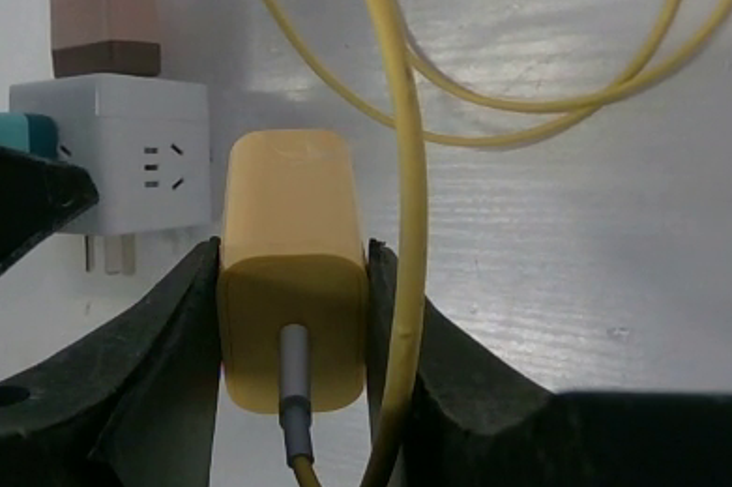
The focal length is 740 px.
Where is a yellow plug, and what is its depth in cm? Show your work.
Position in the image: (292, 261)
Edges: (221, 271), (364, 271)
Span in pixels = 364 - 221 = 143 px
Real span ≈ 2.5 cm
Depth = focal length · real span / span in pixels = 740 · 2.5 / 143 = 12.9 cm
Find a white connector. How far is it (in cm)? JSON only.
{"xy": [133, 130], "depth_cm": 27.5}
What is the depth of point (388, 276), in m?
0.124
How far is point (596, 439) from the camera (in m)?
0.033
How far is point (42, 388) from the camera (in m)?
0.079
